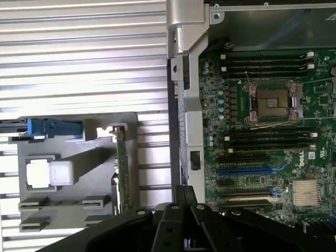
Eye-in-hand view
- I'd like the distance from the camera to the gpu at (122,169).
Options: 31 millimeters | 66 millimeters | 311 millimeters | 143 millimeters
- 311 millimeters
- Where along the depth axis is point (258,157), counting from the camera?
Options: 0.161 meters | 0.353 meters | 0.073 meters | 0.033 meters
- 0.353 meters
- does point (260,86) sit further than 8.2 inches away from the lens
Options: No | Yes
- Yes
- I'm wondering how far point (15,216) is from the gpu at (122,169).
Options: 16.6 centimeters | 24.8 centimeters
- 24.8 centimeters
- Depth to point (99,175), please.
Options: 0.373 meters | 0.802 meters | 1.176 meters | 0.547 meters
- 0.373 meters
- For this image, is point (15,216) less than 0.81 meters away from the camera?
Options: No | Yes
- Yes
